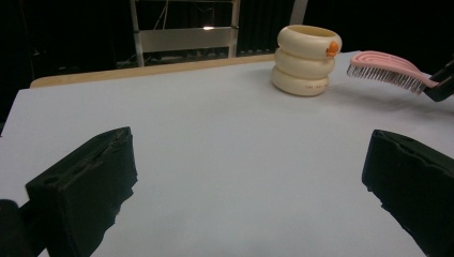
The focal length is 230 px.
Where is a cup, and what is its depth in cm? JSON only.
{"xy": [309, 44], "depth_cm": 35.0}
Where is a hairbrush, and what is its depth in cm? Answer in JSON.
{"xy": [376, 65], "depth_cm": 35.8}
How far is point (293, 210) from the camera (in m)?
0.210
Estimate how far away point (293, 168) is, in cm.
25.5
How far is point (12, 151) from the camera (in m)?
0.242
